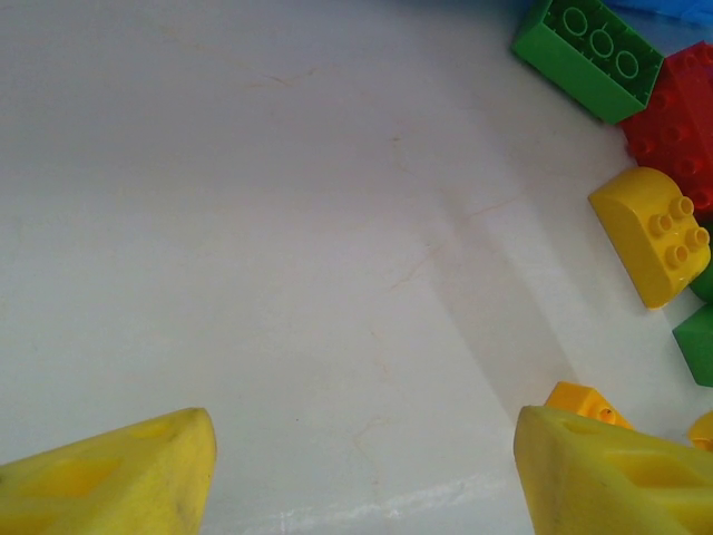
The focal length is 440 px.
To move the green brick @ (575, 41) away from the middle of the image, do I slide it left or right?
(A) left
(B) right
B
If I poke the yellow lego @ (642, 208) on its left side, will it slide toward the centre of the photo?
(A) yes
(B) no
B
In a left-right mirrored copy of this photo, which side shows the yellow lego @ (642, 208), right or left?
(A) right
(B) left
B
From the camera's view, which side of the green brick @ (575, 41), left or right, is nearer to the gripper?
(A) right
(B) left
B
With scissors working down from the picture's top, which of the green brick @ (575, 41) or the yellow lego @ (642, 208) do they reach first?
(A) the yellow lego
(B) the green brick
B
